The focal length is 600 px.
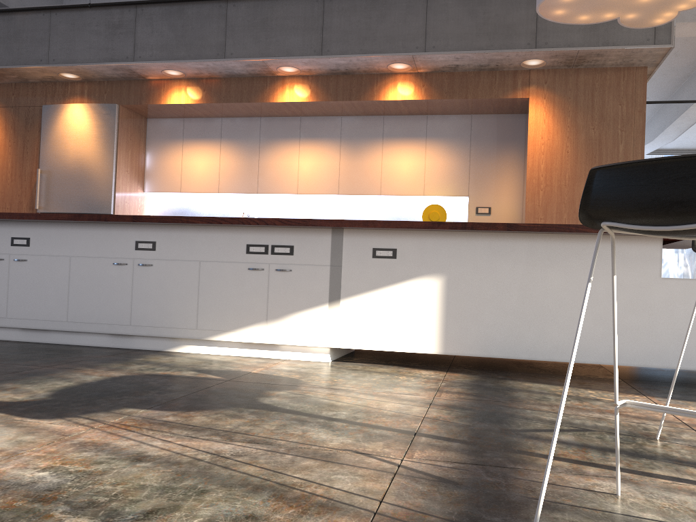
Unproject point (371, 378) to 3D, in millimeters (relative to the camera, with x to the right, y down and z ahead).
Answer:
(-12, 604, 3471)

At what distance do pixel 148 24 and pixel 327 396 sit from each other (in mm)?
5001

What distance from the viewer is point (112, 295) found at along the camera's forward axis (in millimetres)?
4374

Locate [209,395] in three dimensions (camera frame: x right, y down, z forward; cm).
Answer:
(-76, 56, 280)

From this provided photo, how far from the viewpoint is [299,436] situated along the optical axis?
2.13m

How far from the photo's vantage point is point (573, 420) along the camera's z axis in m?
2.58

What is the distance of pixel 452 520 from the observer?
55.9 inches

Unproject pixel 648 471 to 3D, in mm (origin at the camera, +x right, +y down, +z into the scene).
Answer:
(857, 615, 1878)

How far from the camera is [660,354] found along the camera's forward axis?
367 cm

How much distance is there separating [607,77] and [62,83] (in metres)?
5.93

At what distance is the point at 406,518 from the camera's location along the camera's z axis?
142cm

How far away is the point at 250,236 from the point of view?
4.18 m

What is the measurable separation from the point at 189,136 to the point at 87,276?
10.6ft

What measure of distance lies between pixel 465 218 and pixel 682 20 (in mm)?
2968

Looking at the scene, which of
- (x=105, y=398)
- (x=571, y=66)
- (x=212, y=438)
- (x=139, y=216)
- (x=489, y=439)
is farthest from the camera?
(x=571, y=66)

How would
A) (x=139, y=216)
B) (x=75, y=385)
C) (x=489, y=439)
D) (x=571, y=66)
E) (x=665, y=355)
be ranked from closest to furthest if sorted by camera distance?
(x=489, y=439), (x=75, y=385), (x=665, y=355), (x=139, y=216), (x=571, y=66)

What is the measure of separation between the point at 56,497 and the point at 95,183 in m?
5.96

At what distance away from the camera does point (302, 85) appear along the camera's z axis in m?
6.36

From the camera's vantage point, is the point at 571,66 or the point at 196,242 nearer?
the point at 196,242

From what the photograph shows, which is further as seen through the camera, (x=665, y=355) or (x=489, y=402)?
(x=665, y=355)

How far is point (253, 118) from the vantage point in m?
7.03

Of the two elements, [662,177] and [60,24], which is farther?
[60,24]

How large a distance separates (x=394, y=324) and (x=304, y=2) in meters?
3.61
